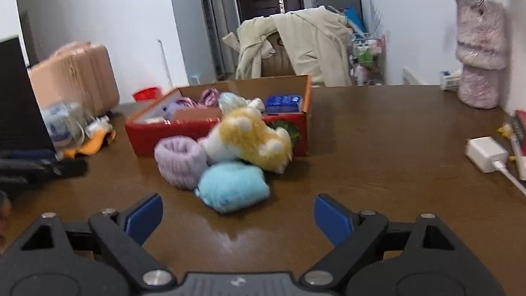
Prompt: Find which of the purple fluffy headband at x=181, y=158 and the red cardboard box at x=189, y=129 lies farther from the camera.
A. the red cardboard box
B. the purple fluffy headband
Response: A.

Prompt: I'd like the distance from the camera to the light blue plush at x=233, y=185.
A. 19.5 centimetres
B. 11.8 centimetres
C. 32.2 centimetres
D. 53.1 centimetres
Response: C.

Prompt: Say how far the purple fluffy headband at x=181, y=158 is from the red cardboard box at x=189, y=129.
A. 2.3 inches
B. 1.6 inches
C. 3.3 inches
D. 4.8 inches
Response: C.

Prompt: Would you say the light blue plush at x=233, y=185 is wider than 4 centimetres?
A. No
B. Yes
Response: B.

